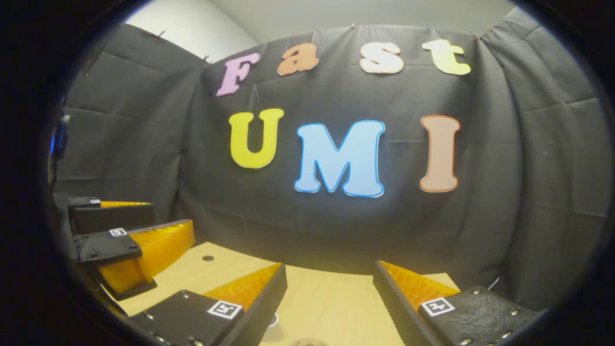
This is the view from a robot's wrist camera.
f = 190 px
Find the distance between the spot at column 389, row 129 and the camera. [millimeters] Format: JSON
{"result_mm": 584}
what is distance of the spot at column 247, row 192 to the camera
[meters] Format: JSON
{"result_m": 0.780}
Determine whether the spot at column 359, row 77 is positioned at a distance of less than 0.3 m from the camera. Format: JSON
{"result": false}
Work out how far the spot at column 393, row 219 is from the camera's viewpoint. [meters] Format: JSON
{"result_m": 0.585}
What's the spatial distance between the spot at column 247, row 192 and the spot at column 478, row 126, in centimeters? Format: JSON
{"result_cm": 94.1}
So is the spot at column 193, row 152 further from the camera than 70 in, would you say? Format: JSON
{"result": false}
